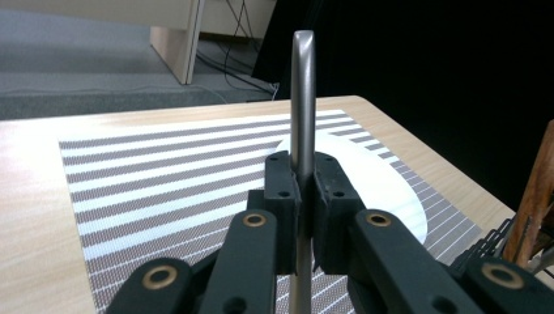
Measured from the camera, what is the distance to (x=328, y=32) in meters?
1.458

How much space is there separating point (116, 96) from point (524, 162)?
5.777ft

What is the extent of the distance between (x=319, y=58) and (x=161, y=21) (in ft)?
2.724

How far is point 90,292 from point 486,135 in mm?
1255

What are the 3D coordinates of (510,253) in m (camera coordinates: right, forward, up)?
(0.126, 0.150, -0.052)

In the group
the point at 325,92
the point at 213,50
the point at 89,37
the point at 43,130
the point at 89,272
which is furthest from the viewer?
the point at 213,50

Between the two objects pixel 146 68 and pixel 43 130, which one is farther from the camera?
pixel 146 68

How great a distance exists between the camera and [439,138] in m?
1.160

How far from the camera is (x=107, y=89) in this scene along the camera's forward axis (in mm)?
1442

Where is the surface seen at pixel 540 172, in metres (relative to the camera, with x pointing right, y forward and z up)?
(0.145, 0.153, -0.008)

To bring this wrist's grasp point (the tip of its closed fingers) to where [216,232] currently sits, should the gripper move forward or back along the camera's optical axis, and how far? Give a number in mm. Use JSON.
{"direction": "forward", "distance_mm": 144}

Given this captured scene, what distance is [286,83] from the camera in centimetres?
164.7

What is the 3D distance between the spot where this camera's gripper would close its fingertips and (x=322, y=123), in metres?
0.382

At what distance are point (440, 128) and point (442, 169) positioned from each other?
76.8 cm

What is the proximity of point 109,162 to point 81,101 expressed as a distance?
4.268ft

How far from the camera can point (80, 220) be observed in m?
0.223

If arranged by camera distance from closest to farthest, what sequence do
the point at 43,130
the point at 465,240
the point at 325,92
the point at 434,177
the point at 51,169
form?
the point at 51,169 < the point at 43,130 < the point at 465,240 < the point at 434,177 < the point at 325,92

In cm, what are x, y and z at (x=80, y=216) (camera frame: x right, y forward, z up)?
(-15.7, 22.6, -4.8)

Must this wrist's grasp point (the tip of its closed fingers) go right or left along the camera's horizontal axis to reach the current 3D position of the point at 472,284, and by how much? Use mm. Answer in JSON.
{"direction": "right", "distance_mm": 26}

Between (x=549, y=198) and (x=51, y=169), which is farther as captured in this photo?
(x=51, y=169)

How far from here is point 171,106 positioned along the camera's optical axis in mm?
1505

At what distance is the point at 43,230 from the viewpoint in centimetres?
20.9

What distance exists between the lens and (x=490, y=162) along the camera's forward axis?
1.043 m

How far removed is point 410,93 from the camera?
3.976 feet

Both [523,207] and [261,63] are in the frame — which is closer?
[523,207]

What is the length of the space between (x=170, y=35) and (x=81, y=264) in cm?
177.4

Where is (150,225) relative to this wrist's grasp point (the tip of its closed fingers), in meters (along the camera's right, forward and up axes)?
(-0.117, 0.127, -0.052)
